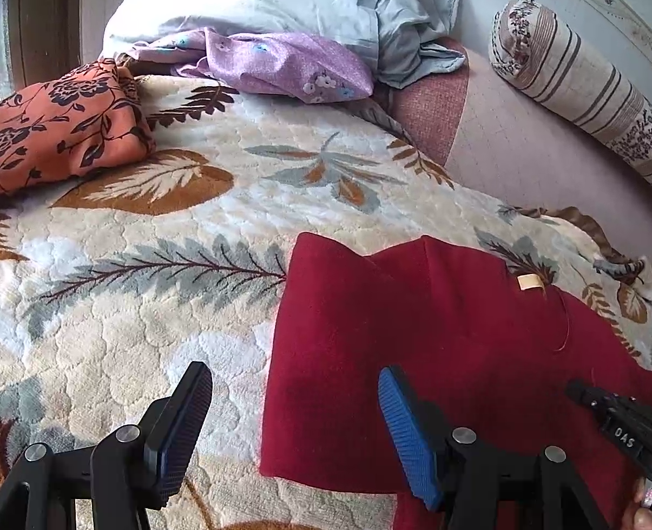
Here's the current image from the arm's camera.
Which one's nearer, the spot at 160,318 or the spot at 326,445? The spot at 326,445
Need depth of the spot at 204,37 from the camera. 37.6 centimeters
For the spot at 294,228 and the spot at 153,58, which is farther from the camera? The spot at 153,58
